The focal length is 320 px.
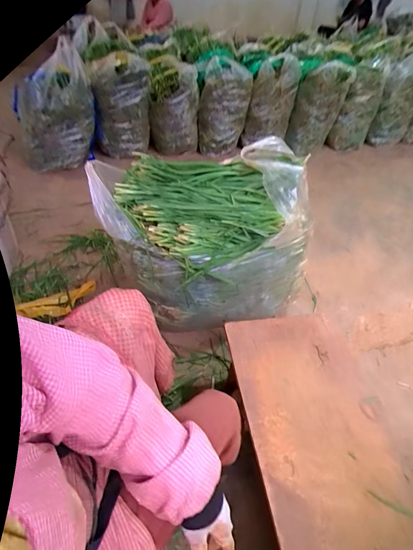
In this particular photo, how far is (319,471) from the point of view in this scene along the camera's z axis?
0.567 meters

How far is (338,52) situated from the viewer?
2067 mm

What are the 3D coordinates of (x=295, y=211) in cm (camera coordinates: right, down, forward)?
(21.5, -15.3, 77.3)

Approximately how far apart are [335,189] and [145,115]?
111.6 cm

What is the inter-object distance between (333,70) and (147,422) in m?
1.941

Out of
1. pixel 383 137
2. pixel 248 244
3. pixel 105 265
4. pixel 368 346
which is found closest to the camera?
pixel 248 244

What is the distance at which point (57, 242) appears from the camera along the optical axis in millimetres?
1350

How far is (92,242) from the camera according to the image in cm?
134.1

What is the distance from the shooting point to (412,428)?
878 millimetres

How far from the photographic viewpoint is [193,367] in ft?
3.234

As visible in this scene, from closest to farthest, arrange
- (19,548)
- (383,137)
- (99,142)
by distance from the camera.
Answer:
(19,548) → (99,142) → (383,137)

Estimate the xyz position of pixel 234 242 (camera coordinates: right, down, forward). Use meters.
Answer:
(0.067, -0.080, 0.776)

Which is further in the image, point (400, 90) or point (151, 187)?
point (400, 90)

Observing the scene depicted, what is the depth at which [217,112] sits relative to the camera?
1.752 m

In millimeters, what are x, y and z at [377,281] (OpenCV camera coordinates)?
(688, 27, 1295)

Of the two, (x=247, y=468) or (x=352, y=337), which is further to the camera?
(x=352, y=337)

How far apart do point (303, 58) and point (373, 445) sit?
2081mm

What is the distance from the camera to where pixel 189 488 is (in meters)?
0.394

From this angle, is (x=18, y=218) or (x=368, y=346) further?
(x=18, y=218)

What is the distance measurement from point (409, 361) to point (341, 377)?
19.98 inches

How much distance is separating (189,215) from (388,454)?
0.626 m

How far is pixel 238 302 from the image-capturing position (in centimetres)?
93.6

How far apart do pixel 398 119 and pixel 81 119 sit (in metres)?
1.878
